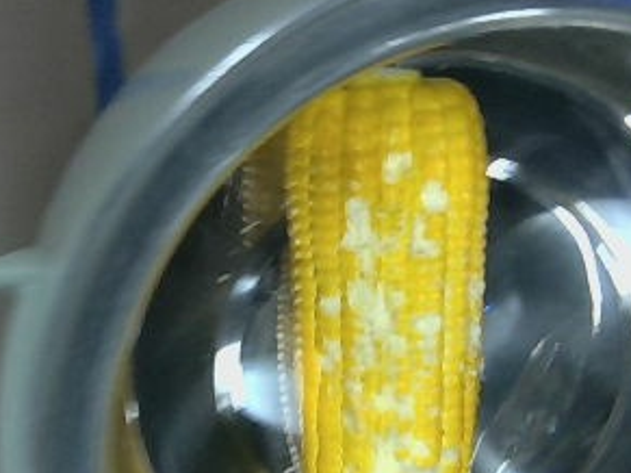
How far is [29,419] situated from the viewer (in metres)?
0.22

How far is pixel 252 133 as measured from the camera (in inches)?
8.68

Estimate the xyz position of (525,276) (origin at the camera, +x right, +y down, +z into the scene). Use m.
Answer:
(0.070, 0.014, 0.345)

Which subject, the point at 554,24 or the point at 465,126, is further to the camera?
the point at 465,126

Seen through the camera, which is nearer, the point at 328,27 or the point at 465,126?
the point at 328,27

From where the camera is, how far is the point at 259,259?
30.6 centimetres

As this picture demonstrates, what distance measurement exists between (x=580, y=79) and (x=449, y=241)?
0.07 m

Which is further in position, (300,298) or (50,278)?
(300,298)

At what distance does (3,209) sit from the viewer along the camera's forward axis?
1.141 ft

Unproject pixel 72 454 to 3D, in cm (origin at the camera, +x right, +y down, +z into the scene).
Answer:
(-5.4, 4.9, 21.9)

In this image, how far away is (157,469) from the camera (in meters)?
0.31

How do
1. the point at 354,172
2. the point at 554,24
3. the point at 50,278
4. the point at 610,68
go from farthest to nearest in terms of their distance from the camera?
the point at 610,68 > the point at 354,172 > the point at 554,24 > the point at 50,278

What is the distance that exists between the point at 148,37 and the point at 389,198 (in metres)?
0.12

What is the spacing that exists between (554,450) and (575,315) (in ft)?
0.16

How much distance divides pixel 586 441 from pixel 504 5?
186 mm

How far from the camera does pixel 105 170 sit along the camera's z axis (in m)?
0.22

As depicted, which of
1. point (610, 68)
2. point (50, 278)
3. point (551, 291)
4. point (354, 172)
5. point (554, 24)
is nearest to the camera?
point (50, 278)

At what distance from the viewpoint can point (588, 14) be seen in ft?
0.78

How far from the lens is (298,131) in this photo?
27.4 centimetres

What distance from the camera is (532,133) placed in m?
0.33

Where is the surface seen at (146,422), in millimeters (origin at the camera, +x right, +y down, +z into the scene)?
(-52, 57, 304)

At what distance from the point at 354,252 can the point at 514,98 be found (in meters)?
0.08
